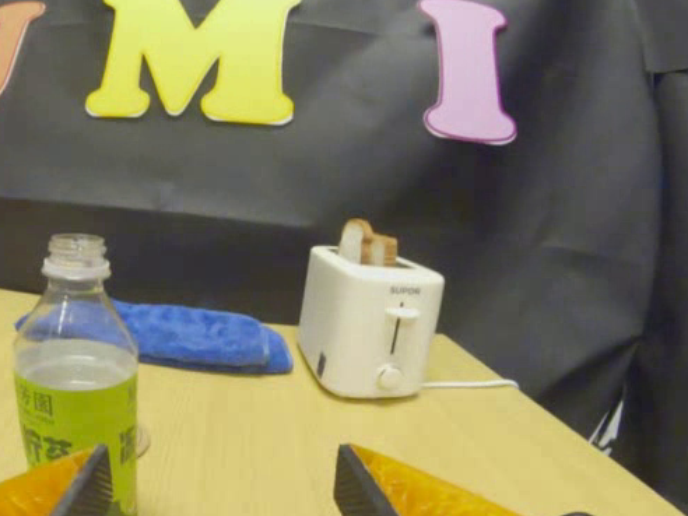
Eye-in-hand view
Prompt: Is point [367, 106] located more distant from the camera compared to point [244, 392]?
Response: Yes.

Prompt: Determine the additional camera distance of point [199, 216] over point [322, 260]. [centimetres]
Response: Point [199, 216] sits 8.8 centimeters further back.

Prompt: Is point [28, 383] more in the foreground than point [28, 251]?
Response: Yes.

